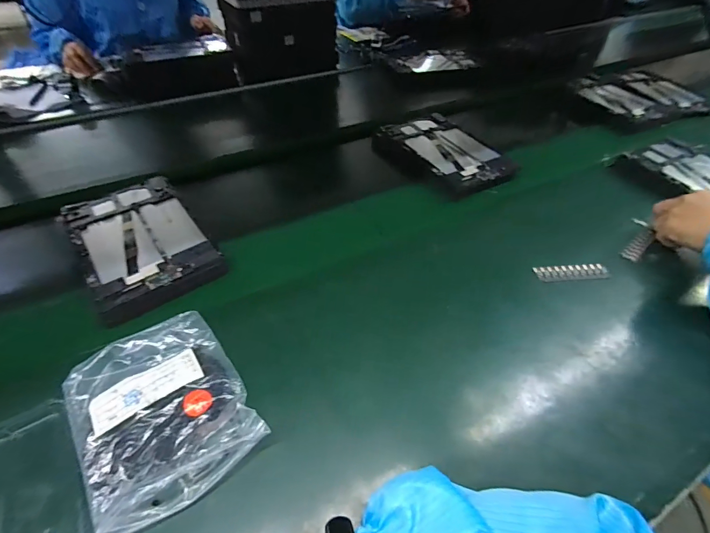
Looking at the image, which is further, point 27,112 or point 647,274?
point 27,112

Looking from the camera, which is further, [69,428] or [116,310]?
[116,310]

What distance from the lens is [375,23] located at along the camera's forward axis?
1318mm

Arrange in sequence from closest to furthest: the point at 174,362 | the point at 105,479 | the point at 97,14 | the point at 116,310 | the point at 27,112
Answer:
the point at 105,479
the point at 174,362
the point at 116,310
the point at 27,112
the point at 97,14

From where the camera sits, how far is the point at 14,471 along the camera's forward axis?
0.312m

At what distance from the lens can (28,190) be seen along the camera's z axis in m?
0.796

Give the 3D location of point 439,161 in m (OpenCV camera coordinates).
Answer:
(0.149, -0.185, 0.632)

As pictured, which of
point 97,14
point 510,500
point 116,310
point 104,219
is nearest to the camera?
point 510,500

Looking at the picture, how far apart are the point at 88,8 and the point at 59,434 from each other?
1.249m

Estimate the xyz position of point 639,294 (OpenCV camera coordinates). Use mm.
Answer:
(381, 37, 478)

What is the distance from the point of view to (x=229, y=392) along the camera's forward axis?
35.3 centimetres

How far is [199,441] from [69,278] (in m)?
0.343

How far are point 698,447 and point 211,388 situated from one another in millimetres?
469

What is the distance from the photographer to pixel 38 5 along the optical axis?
1019 millimetres

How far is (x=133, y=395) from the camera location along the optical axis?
336mm

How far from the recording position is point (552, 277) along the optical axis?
476 millimetres

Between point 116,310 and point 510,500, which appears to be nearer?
point 510,500

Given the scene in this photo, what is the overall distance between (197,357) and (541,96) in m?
1.210

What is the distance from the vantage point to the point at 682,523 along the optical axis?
93.4cm

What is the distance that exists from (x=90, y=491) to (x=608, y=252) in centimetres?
67.4

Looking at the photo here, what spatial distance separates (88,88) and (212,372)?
2.990 feet

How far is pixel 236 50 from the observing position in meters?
0.886

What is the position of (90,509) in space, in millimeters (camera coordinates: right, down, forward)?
(-216, 198, 291)
